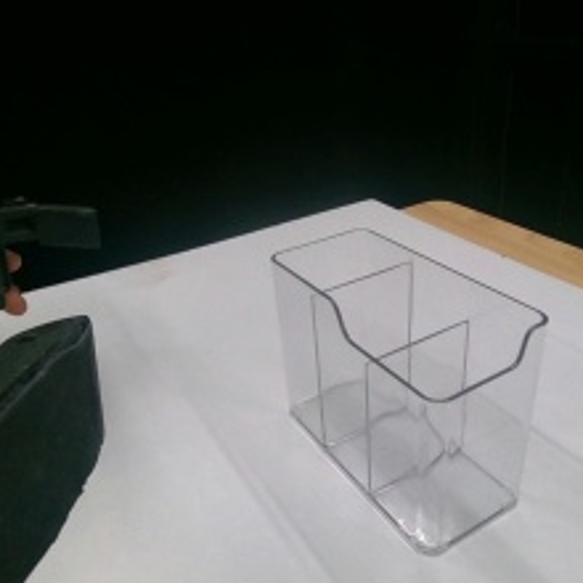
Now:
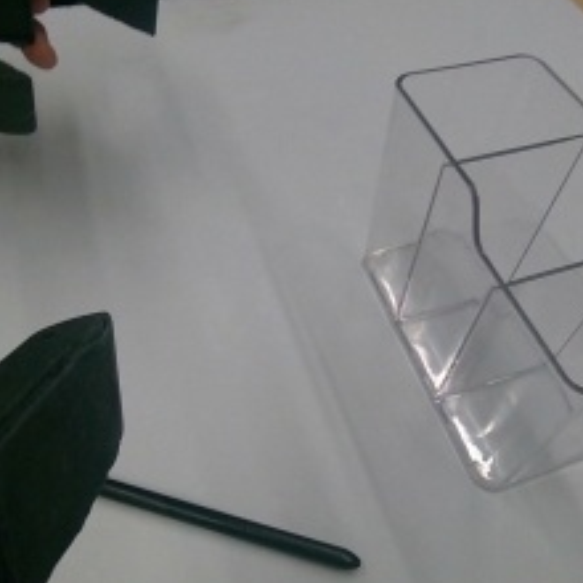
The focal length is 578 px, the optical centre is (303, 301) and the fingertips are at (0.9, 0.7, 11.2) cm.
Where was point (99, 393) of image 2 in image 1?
[77, 400]
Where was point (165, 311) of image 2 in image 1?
[128, 481]
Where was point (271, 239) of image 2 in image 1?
[211, 413]
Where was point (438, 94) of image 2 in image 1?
[304, 260]
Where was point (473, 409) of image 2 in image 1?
[402, 495]
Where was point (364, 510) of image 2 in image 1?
out of view
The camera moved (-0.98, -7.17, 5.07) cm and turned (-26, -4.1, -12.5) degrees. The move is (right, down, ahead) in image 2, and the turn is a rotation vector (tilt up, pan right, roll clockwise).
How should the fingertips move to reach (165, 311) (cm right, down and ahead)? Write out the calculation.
In image 1: (128, 481)
Lens distortion: small
Without the rotation = (128, 481) rotated by (26, 4.1, 12.5) degrees = (171, 178)
Shift in y = 178 − 311 = -133 px
Pixels from centre = 178 − 301 = -123 px
Depth = (focal length × move down − pixels from centre × move ahead) ÷ shift = (578 × (-7.17) − (-123) × 5.07) ÷ (-133) = (-4144.26 − (-623.61)) ÷ (-133) = -3520.65 ÷ (-133) = 26.5 cm
Right of the camera = (x − centre x) × depth ÷ focal length = (165 − 303) × 26.5 ÷ 578 = -6.3 cm
Down from the camera = (y − centre y) × depth ÷ focal length = (311 − 301) × 26.5 ÷ 578 = 0.5 cm
Offset = (right, down, depth) − fingertips = (-6.3, 0.5, 26.5) − (0.9, 0.7, 11.2) = (-7.2, -0.2, 15.3) cm
Is that point where the fingertips would close? no
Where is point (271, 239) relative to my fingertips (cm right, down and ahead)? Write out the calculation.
In image 1: (211, 413)
Lens distortion: small
Without the rotation = (211, 413) rotated by (26, 4.1, 12.5) degrees = (259, 129)
Shift in y = 129 − 239 = -110 px
Pixels from centre = 129 − 301 = -172 px
Depth = (focal length × move down − pixels from centre × move ahead) ÷ shift = (578 × (-7.17) − (-172) × 5.07) ÷ (-110) = (-4144.26 − (-872.04)) ÷ (-110) = -3272.22 ÷ (-110) = 29.7 cm
Right of the camera = (x − centre x) × depth ÷ focal length = (271 − 303) × 29.7 ÷ 578 = -1.6 cm
Down from the camera = (y − centre y) × depth ÷ focal length = (239 − 301) × 29.7 ÷ 578 = -3.2 cm
Offset = (right, down, depth) − fingertips = (-1.6, -3.2, 29.7) − (0.9, 0.7, 11.2) = (-2.5, -3.9, 18.5) cm
Is that point where the fingertips would close? no
